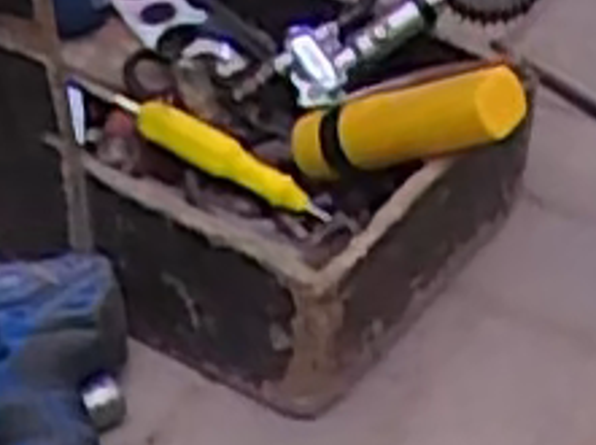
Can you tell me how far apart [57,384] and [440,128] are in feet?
0.73

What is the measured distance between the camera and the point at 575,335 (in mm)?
825

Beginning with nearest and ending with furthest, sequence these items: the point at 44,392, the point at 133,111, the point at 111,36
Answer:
the point at 44,392 → the point at 133,111 → the point at 111,36

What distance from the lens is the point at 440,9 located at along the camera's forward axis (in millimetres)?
836

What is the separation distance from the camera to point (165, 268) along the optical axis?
757mm

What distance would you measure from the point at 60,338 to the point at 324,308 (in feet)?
0.42

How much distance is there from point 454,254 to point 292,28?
15.2 centimetres

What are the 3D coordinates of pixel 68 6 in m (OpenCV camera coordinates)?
(-0.126, -0.120, 0.882)

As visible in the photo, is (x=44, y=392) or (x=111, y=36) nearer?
(x=44, y=392)

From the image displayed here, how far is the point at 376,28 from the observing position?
33.18 inches

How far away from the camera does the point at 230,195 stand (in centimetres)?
83.2

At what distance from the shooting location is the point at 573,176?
2.932 ft

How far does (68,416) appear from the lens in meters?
0.71

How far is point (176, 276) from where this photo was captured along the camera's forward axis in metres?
0.76

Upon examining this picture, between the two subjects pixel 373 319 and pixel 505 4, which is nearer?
pixel 373 319

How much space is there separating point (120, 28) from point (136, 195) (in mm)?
185

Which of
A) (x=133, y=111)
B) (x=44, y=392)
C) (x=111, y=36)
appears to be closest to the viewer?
(x=44, y=392)

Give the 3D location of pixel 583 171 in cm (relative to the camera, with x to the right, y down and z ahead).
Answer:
(16.6, -3.0, 89.7)

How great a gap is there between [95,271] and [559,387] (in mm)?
242

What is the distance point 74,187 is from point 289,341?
0.416ft

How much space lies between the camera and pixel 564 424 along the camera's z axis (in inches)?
30.53

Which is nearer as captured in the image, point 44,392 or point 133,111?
point 44,392

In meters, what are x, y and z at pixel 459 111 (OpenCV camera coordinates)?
(0.080, -0.055, 0.768)
